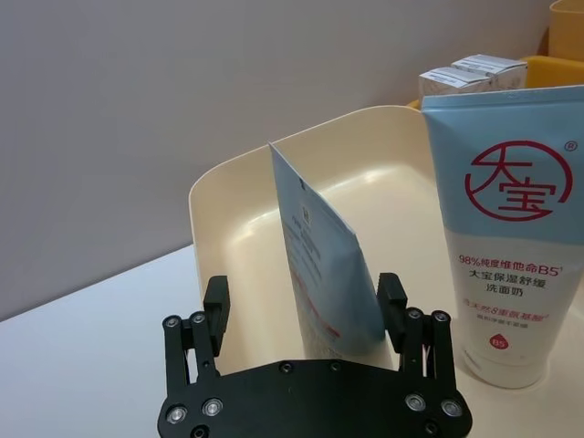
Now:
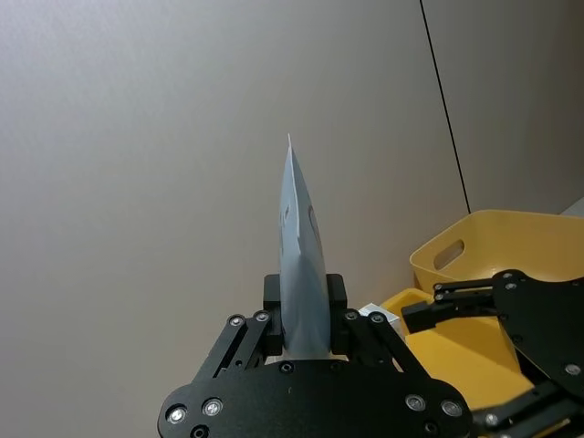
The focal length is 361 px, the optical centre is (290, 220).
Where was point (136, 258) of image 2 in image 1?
out of view
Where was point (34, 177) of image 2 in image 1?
out of view
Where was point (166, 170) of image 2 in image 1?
out of view
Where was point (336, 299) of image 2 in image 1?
on the gripper
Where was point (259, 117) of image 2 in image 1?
out of view
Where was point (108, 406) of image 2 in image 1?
[119, 112]
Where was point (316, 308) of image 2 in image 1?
moved
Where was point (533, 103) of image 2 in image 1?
out of view
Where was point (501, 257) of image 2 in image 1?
out of view
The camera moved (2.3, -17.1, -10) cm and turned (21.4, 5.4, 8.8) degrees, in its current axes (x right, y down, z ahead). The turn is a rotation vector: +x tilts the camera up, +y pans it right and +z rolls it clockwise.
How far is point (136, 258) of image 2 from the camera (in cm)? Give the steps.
Same point in image 1: out of view, so can't triangulate
Depth: about 41.4 cm
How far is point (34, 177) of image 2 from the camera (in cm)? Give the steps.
Same point in image 1: out of view, so can't triangulate
Depth: about 36.0 cm
